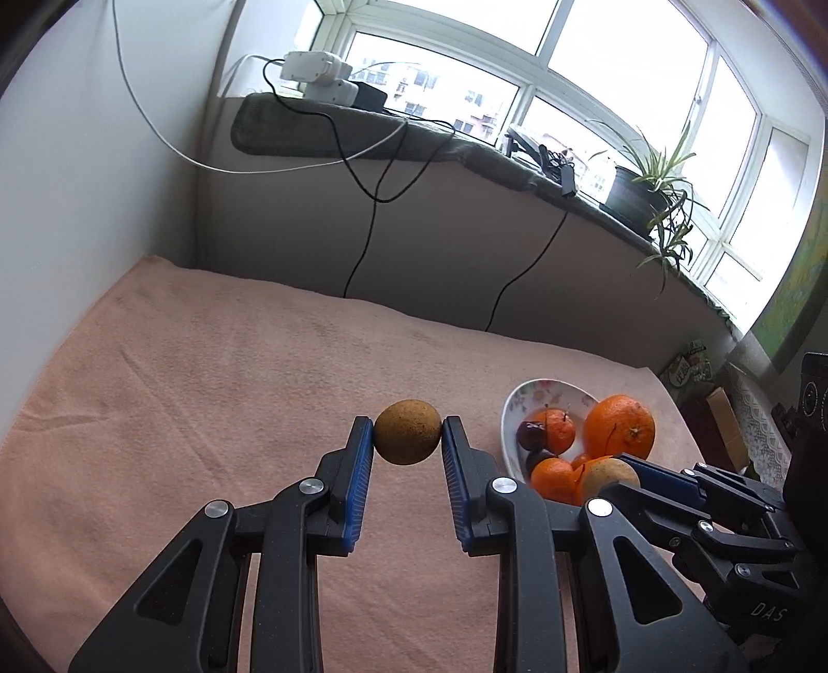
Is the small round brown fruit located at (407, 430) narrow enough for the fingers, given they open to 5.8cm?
yes
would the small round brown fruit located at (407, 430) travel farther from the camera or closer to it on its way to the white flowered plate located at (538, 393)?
farther
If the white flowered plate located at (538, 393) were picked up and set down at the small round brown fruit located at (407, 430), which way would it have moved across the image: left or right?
left
